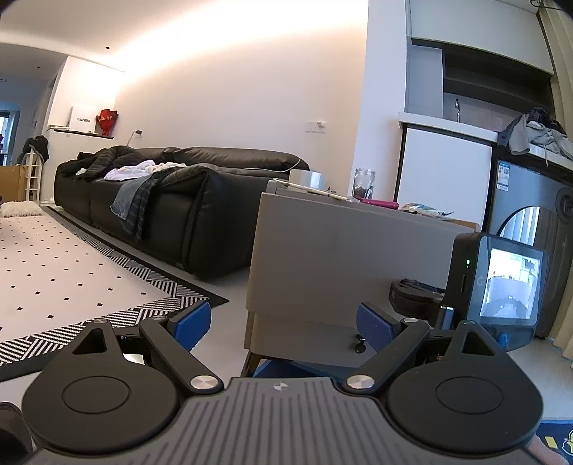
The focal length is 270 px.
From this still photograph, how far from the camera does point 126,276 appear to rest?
3.328ft

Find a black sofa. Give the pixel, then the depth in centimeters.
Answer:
(172, 200), 114.2 centimeters

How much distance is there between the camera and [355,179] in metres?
0.76

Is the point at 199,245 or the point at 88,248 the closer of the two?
the point at 199,245

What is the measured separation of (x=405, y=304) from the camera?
0.675 ft

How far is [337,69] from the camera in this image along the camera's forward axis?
182.3 centimetres

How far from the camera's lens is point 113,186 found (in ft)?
4.72

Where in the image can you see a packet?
[426, 209]

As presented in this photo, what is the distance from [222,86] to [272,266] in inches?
103.08

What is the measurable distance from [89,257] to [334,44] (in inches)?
92.65

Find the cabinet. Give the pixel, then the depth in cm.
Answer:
[333, 250], 32.1 cm

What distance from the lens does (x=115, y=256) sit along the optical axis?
47.99 inches

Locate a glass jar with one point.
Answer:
(364,183)

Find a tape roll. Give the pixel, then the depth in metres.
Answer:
(306, 178), 0.617 metres

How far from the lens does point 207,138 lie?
2450 mm

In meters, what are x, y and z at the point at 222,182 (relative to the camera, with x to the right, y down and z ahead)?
(-0.244, -0.228, 1.045)

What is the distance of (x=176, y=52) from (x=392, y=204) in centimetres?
345.3

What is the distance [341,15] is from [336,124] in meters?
1.12

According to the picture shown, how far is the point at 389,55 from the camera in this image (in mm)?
1220

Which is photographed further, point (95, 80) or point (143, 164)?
point (95, 80)

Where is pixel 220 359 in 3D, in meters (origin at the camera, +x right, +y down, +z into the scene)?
(-0.166, 0.322, 0.650)

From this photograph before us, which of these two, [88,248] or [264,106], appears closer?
[88,248]
